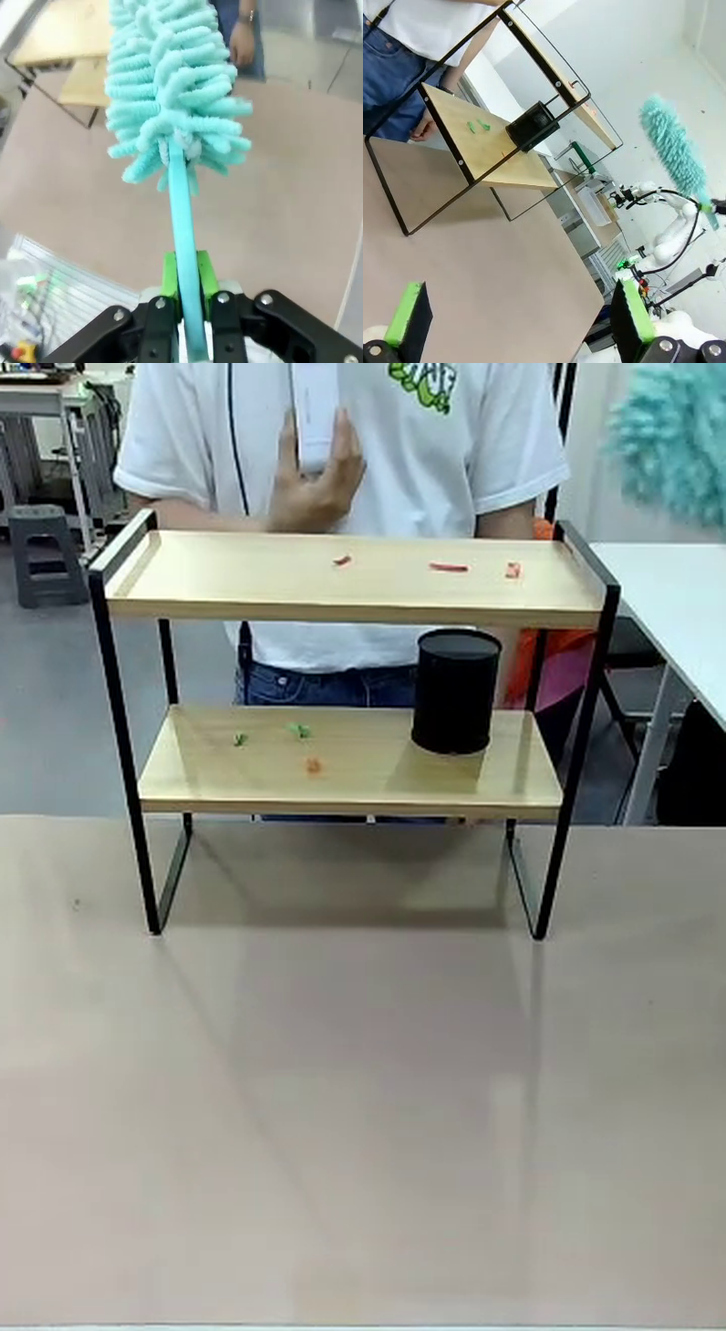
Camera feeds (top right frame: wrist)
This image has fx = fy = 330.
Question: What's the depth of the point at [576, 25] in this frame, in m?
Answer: About 2.147 m.

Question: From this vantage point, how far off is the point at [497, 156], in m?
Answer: 0.585 m from the camera.

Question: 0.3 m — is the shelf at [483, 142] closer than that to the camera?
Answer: No.

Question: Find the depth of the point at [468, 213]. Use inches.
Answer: Close to 29.5 in.

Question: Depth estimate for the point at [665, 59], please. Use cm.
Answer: The point at [665, 59] sits about 332.8 cm away.

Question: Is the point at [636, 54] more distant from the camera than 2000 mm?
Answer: Yes.

